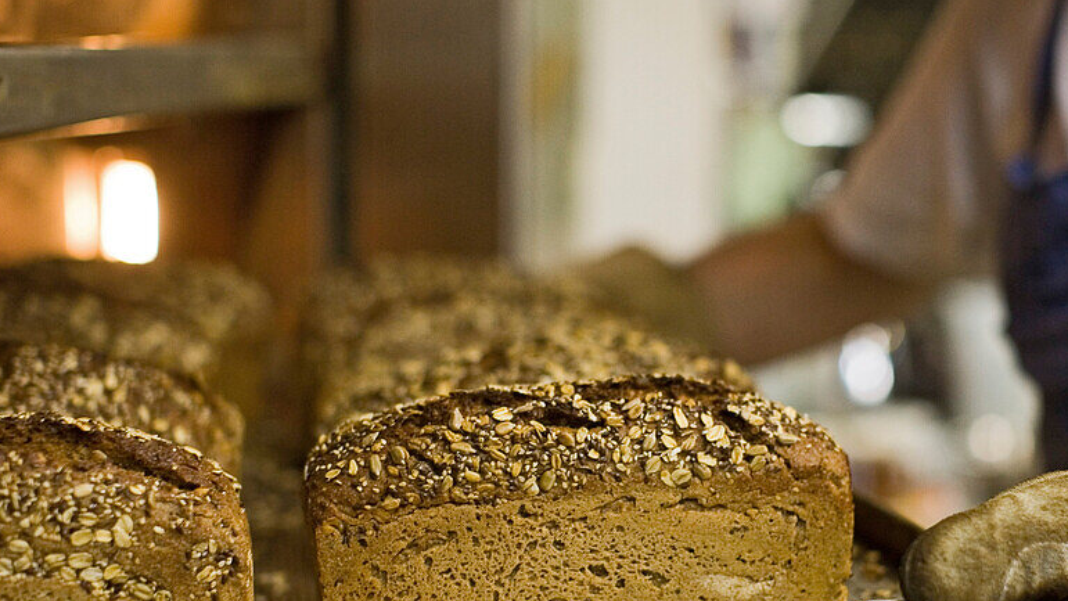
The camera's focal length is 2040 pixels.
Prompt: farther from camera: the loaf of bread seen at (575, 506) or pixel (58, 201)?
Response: pixel (58, 201)

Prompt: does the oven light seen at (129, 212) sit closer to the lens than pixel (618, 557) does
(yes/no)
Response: no

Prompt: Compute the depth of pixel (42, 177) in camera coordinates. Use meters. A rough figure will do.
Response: 1.28

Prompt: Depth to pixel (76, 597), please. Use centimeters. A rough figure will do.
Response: 83

